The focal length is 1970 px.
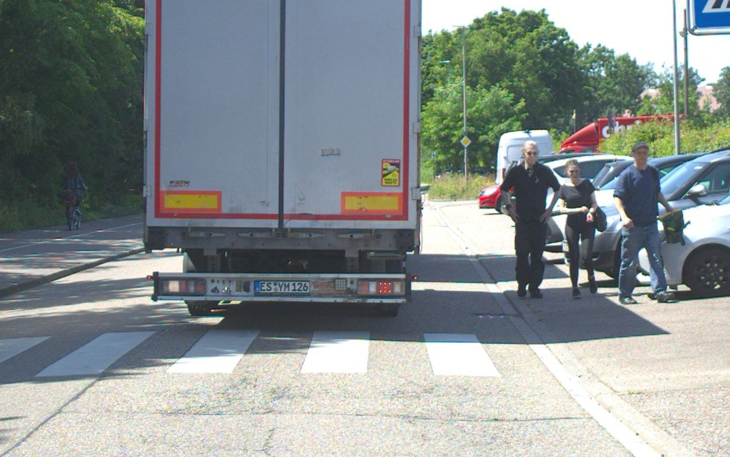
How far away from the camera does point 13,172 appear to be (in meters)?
52.7

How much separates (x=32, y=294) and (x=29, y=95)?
24863 mm

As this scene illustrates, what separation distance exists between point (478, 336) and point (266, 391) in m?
5.04

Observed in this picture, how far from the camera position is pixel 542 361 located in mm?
16097

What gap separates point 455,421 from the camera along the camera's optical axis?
1237cm

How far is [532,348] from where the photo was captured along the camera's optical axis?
17.2 m

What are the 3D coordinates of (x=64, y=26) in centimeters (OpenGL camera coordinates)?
(-761, 508, -4977)

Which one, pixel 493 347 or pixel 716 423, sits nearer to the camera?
pixel 716 423

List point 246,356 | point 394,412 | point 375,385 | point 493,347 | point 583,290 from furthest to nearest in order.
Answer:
point 583,290
point 493,347
point 246,356
point 375,385
point 394,412

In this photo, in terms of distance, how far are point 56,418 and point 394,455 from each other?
2610 mm

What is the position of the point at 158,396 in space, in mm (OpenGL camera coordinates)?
(-1380, -1117, -13180)

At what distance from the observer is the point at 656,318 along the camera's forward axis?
63.3ft

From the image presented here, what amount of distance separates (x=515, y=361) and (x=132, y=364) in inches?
123

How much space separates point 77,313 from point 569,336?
6211mm

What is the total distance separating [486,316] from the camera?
20.6 m

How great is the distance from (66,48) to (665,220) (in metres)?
37.8

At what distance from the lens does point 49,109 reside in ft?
171

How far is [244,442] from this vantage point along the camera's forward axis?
11.0 m

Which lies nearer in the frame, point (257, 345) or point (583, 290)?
point (257, 345)

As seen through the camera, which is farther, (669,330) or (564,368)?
(669,330)

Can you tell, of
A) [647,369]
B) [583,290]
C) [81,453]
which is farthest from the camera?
[583,290]

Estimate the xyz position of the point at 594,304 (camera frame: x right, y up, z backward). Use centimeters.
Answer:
(252, -83, -2169)

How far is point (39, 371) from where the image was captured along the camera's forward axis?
50.1 ft
